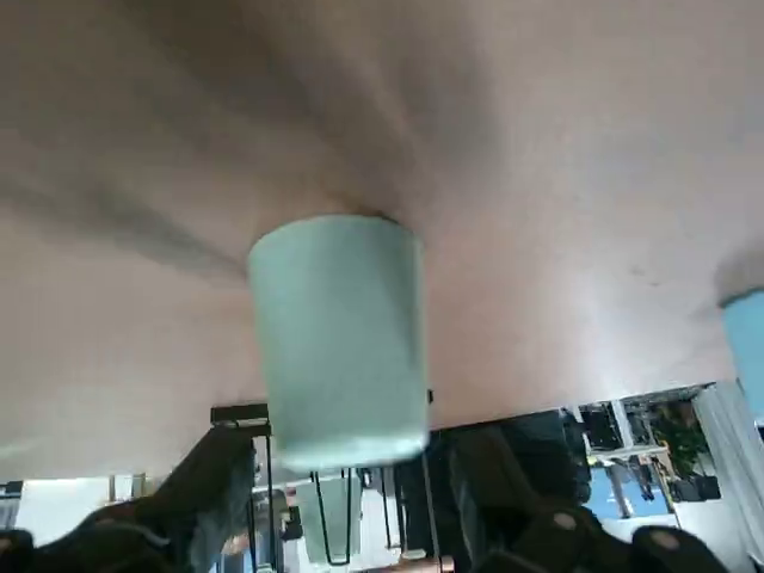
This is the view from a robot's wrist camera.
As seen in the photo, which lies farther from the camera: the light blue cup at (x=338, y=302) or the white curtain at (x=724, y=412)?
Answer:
the white curtain
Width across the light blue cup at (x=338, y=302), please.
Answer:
6.3 centimeters
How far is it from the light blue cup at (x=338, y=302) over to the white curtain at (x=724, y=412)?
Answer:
626.5 centimeters
